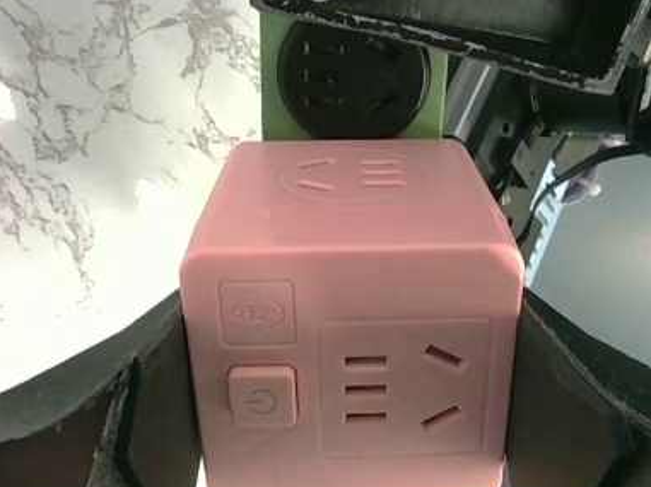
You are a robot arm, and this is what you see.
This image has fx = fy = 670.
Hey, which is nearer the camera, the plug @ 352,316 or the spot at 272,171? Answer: plug @ 352,316
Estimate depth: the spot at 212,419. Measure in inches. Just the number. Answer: 4.8
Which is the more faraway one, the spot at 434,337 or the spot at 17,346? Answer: spot at 17,346
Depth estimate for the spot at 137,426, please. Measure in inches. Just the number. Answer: 3.6
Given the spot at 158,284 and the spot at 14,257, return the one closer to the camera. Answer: spot at 14,257
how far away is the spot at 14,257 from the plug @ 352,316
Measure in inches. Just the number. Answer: 5.9
